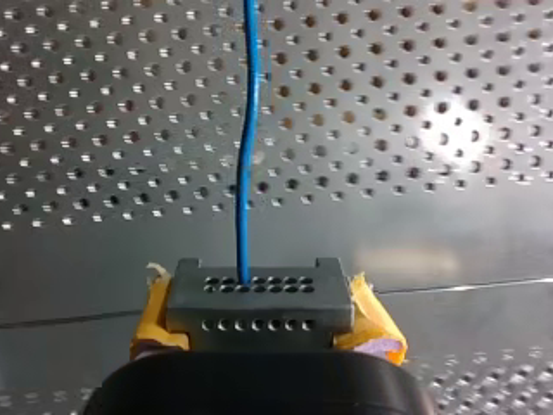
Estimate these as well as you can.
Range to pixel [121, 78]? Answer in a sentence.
The image puts pixel [121, 78] at a depth of 0.328 m.
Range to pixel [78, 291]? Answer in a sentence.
The image puts pixel [78, 291] at a depth of 0.348 m.
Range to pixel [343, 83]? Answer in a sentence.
The image puts pixel [343, 83] at a depth of 0.339 m.
